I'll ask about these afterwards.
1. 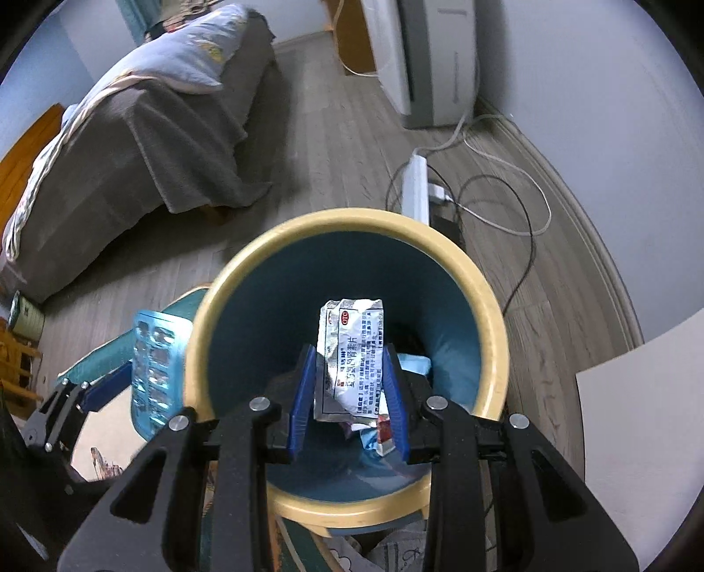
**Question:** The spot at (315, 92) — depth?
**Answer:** 97.9 cm

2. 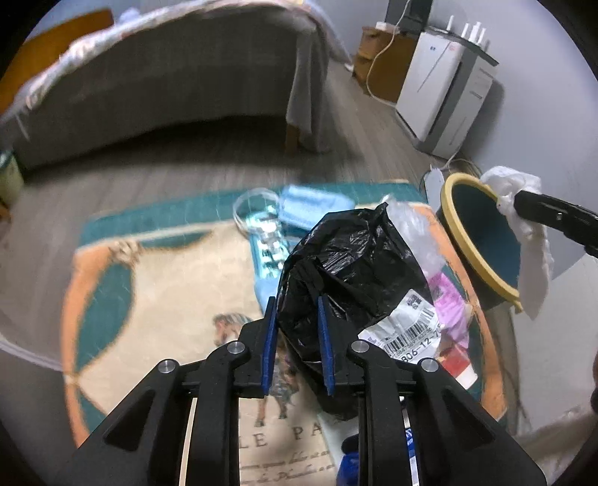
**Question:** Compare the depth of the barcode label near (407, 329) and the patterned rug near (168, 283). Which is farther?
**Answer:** the patterned rug

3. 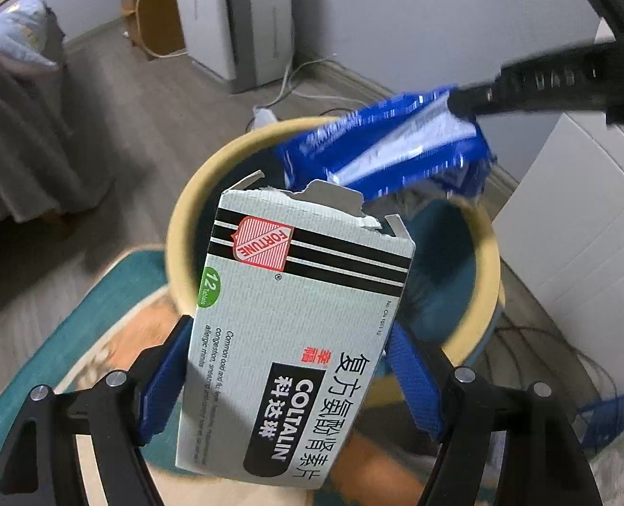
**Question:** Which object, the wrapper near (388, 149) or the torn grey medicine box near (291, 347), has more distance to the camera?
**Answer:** the wrapper

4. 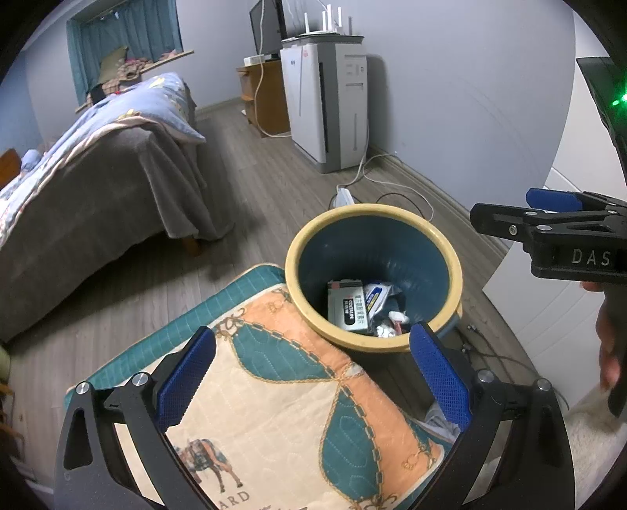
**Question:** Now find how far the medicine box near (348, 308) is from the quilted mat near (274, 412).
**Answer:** 24.7 cm

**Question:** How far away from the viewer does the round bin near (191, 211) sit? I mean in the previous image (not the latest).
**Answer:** 21.3 cm

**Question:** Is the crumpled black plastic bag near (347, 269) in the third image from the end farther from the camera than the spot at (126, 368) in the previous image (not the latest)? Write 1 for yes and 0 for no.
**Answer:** 0

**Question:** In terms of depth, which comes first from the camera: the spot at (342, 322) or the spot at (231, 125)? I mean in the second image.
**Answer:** the spot at (342, 322)

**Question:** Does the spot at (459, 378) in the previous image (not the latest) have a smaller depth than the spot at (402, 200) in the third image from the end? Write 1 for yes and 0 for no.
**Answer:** 1

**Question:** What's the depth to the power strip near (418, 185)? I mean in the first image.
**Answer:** 50.2 cm

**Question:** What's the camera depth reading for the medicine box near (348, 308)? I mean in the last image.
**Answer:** 44.2 cm

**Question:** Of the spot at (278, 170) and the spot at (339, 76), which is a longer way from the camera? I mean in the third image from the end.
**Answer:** the spot at (339, 76)

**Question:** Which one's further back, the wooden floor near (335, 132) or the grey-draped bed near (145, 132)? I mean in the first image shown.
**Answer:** the wooden floor

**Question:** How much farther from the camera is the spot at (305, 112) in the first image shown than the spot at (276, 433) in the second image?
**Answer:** 74.0 cm

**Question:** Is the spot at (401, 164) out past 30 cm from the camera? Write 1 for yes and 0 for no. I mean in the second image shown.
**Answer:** 1

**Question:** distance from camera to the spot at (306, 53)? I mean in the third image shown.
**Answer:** 81.0 cm

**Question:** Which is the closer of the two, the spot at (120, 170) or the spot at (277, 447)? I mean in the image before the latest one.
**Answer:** the spot at (277, 447)

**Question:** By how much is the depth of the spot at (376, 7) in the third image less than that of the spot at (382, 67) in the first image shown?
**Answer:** 16.8 cm

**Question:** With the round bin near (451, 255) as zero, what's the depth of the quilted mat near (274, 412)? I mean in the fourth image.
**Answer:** -9.0 cm

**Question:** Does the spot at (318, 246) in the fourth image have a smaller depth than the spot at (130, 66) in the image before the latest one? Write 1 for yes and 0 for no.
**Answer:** 1

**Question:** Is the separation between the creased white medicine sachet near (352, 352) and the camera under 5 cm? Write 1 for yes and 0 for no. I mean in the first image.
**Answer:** 0

